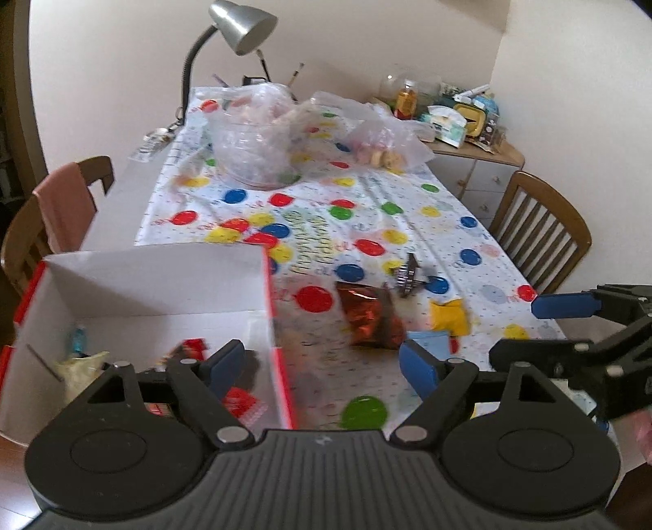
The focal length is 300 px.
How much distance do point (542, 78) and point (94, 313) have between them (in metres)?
1.509

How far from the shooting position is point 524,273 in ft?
3.455

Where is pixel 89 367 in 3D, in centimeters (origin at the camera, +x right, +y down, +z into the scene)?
(-22.4, 9.3, 22.0)

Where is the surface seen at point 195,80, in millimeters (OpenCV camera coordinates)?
(-413, -619, 788)

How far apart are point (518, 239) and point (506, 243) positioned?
6.3cm

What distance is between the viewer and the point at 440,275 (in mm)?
473

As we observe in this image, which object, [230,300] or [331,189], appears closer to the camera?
[230,300]

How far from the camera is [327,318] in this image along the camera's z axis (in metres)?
0.386

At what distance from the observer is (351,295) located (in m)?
0.368

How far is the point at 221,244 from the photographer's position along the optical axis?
0.298 meters

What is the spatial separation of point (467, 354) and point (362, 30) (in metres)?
1.046

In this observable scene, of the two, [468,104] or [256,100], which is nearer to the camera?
[256,100]

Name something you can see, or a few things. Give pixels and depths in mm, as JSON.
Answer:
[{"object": "pale yellow packet", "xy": [82, 367], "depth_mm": 215}, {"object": "red packet", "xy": [241, 401], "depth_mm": 248}, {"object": "dark wrapped sweet", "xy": [409, 277], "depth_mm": 419}, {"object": "light blue packet", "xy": [428, 338], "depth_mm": 355}, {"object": "pink cloth", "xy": [65, 203], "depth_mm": 540}, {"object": "orange foil packet", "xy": [368, 321], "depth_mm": 340}]

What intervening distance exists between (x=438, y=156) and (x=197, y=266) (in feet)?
2.809

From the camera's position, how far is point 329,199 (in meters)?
0.586

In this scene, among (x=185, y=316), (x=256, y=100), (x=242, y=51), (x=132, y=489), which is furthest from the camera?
(x=242, y=51)

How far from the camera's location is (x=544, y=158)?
910 millimetres

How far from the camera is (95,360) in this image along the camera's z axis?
9.01 inches
